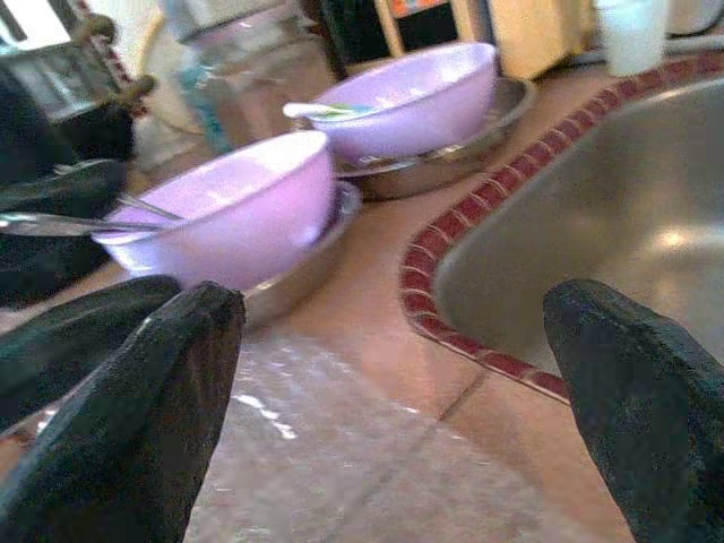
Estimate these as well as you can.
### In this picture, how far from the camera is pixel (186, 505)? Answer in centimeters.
6.9 centimeters

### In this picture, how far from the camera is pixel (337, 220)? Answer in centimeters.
24.7 centimeters

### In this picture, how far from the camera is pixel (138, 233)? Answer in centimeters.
20.3 centimeters

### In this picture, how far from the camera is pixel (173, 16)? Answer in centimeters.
43.4 centimeters

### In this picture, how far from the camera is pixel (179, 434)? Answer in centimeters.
6.6 centimeters

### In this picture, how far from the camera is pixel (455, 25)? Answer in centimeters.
38.1 centimeters

